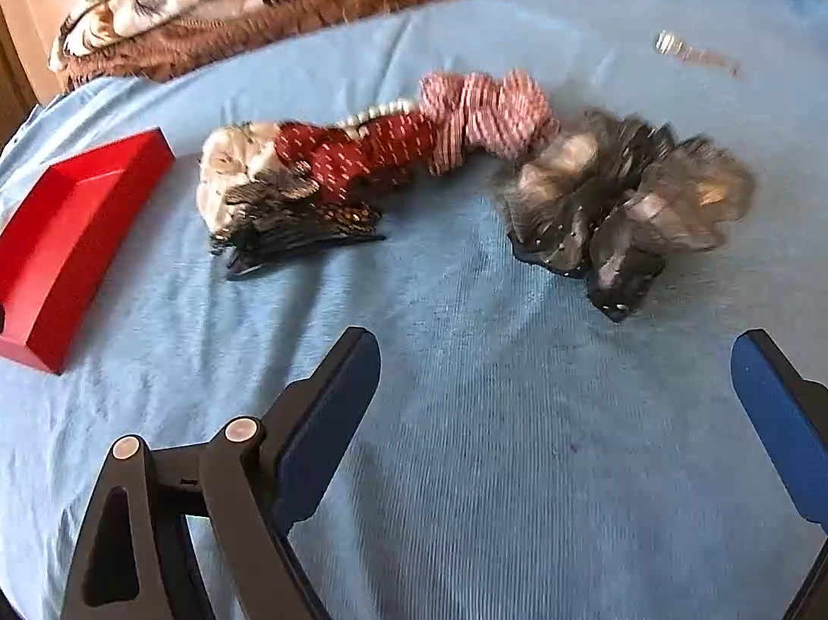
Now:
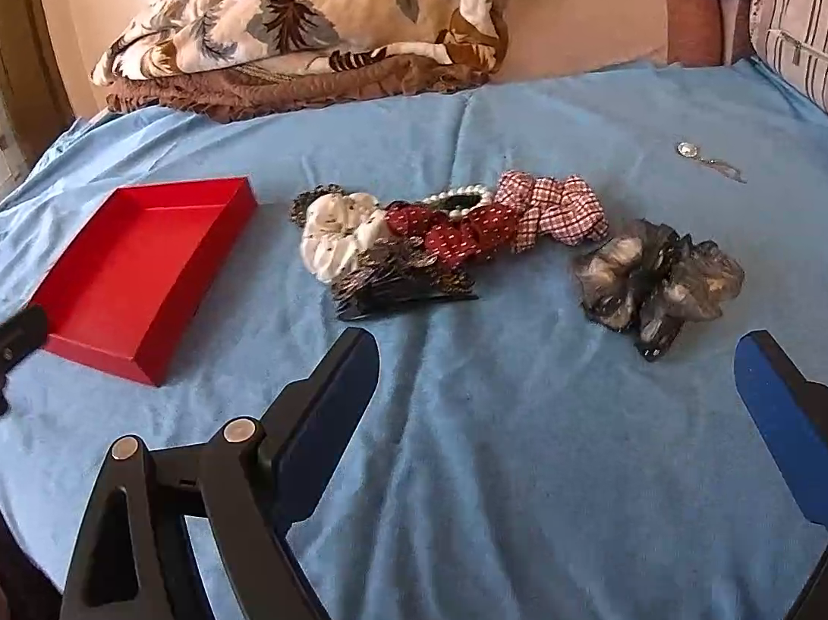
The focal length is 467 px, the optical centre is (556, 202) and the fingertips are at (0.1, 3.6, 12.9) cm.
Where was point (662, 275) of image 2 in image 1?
[627, 185]
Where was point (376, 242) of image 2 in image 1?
[253, 175]
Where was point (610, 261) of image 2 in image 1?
[549, 169]
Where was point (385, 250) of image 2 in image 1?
[261, 182]
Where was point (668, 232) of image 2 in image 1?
[636, 126]
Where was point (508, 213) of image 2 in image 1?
[422, 121]
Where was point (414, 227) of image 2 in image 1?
[298, 150]
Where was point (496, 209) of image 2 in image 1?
[407, 117]
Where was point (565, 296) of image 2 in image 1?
[496, 228]
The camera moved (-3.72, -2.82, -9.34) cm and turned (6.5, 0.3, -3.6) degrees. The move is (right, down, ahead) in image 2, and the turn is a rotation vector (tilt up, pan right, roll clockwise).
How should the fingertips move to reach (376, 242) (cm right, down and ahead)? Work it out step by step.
Same point in image 1: (253, 175)
Lens distortion: too large to triangulate
Depth ≈ 30.3 cm
Right of the camera ≈ -12.4 cm
Down from the camera ≈ 2.8 cm
Offset = (right, down, depth) − fingertips = (-12.4, 2.8, 30.3) − (0.1, 3.6, 12.9) = (-12.5, -0.8, 17.4) cm
If I closed now, would that point be between the fingertips? no
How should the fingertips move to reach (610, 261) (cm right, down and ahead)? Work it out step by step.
Same point in image 1: (549, 169)
Lens distortion: small
With the camera's turn undone = (549, 169) rotated by (-6.5, -0.3, 3.6) degrees = (547, 222)
Parallax in x = 547 − 610 = -63 px
Pixels from centre = 547 − 556 = -9 px
Depth = (focal length × move right − pixels from centre × move ahead) / parallax = (467 × (-3.72) − (-9) × (-9.34)) / (-63) = (-1737.24 − 84.06) / (-63) = -1821.3 / (-63) = 28.9 cm
Right of the camera = (x − centre x) × depth / focal length = (610 − 556) × 28.9 / 467 = 3.3 cm
Down from the camera = (y − centre y) × depth / focal length = (261 − 202) × 28.9 / 467 = 3.7 cm
Offset = (right, down, depth) − fingertips = (3.3, 3.7, 28.9) − (0.1, 3.6, 12.9) = (3.2, 0.1, 16.0) cm
If I closed now, would that point be between the fingertips? no
